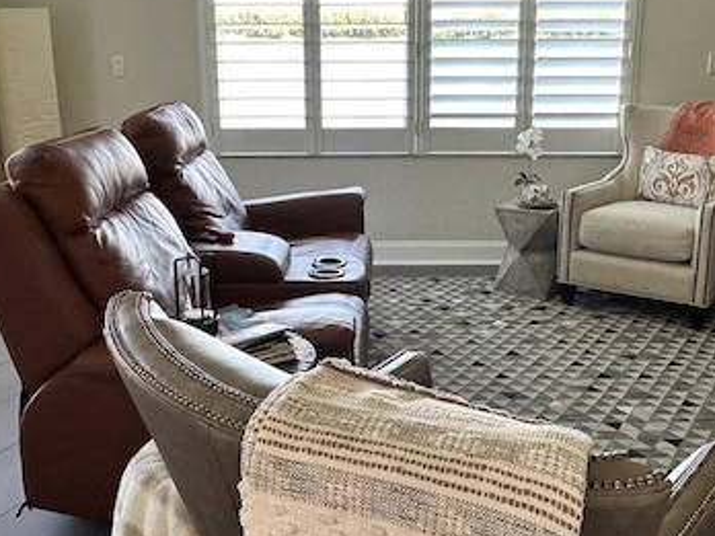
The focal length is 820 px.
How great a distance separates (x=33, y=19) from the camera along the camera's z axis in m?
4.38

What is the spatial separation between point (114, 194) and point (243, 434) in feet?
5.70

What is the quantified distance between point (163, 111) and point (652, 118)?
2.59 metres

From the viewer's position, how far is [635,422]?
288 centimetres

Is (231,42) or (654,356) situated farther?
(231,42)

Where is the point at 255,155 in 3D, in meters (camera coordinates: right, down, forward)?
(-0.60, -0.68, 4.88)

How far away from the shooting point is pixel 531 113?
4.77 metres

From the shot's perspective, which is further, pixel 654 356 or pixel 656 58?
pixel 656 58

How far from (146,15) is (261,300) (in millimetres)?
2497

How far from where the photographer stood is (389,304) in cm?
420

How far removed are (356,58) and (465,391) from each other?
2.35 m

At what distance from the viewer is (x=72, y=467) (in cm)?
215

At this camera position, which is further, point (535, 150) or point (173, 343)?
point (535, 150)

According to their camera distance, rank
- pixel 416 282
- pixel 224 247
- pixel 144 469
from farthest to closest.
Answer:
pixel 416 282 → pixel 224 247 → pixel 144 469

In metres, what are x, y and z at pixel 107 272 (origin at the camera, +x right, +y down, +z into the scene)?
(-0.66, 0.01, 2.20)

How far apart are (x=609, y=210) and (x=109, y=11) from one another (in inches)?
118

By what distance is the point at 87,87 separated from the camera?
15.8 ft

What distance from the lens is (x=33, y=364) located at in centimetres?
214

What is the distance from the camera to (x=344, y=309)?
266cm

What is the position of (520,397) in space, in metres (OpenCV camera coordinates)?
(0.61, 0.48, 3.08)

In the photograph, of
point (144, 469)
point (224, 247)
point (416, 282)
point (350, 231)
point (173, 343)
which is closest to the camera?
point (173, 343)

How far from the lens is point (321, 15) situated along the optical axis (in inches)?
183

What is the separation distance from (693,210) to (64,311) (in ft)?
9.99
